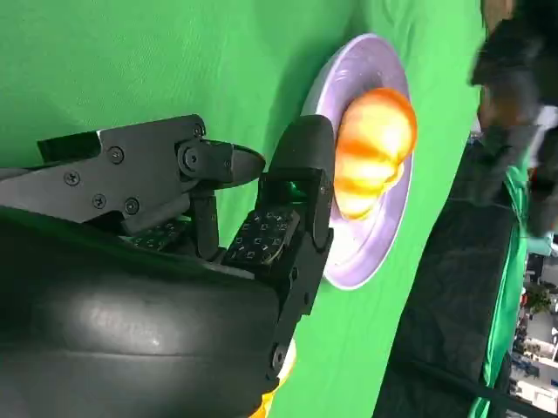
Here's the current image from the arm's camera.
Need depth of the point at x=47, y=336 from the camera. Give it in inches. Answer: 1.7 inches
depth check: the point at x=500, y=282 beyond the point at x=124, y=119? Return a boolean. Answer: true
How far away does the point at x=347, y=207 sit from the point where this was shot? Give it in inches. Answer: 11.6 inches
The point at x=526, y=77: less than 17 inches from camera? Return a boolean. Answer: true
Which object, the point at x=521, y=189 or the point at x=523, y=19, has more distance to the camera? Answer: the point at x=521, y=189
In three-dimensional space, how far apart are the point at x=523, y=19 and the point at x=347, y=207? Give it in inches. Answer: 6.7 inches
